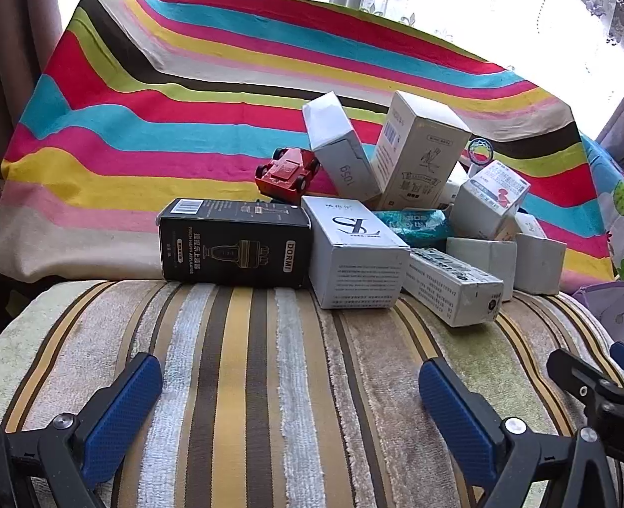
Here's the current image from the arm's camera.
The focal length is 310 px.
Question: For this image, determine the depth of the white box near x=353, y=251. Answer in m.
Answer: 0.145 m

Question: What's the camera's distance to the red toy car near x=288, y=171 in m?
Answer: 0.226 m

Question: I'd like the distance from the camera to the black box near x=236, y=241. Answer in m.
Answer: 0.163 m

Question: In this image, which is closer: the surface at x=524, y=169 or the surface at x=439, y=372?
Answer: The surface at x=439, y=372

